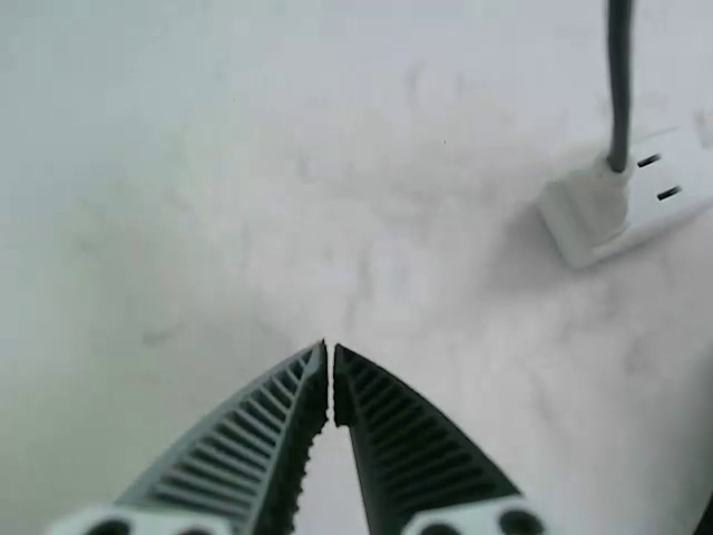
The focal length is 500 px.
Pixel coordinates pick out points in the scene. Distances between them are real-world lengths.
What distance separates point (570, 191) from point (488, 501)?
0.10 metres

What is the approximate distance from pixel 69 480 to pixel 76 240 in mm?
92

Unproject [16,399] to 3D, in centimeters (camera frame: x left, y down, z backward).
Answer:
(13.0, 5.0, -19.3)

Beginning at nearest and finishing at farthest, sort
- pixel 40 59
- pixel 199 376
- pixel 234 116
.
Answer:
pixel 199 376
pixel 234 116
pixel 40 59

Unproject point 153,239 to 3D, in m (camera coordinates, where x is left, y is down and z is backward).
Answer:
(0.081, -0.012, -0.200)

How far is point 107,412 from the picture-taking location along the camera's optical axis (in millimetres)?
186

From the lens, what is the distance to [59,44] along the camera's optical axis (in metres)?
0.23

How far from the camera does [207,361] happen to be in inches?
7.26

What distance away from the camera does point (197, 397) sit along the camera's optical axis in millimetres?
182

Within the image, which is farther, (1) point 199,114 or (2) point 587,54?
(1) point 199,114

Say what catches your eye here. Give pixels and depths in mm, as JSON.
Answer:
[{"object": "white block", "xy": [624, 201], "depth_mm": 142}]

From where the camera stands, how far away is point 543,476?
0.16 metres

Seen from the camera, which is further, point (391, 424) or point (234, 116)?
point (234, 116)

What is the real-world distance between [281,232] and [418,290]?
0.06m

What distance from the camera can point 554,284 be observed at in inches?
6.75

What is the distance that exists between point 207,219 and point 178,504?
0.14 meters

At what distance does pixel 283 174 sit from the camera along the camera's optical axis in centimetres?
19.8

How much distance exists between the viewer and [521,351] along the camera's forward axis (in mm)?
168
